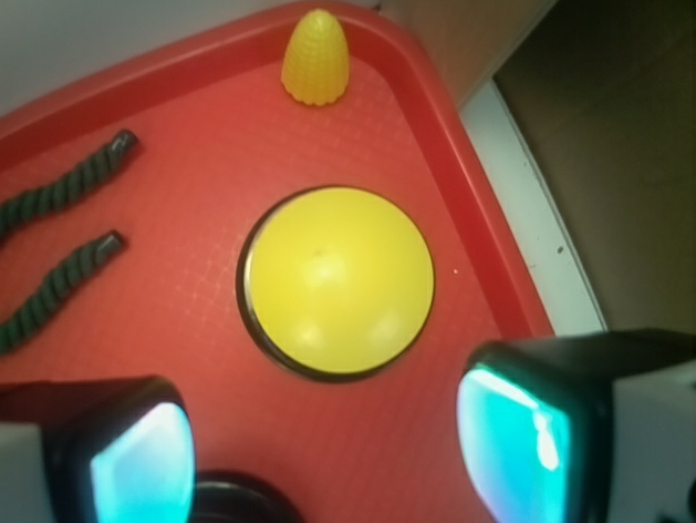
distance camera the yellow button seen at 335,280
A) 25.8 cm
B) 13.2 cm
B)
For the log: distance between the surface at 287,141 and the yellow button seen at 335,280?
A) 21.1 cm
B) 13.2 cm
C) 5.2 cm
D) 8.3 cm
D)
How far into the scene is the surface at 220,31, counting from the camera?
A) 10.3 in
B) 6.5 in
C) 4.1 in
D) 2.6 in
B)
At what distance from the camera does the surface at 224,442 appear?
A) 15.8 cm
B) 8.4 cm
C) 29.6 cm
A)
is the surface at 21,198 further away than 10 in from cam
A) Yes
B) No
B)
